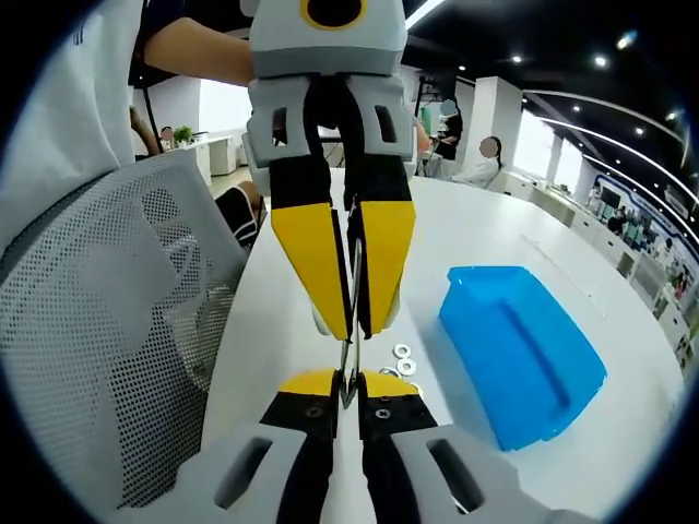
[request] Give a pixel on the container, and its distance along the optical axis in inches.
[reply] (x=524, y=349), 7 in
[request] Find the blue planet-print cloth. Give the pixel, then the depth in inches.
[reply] No blue planet-print cloth in view
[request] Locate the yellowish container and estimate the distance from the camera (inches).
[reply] Not visible
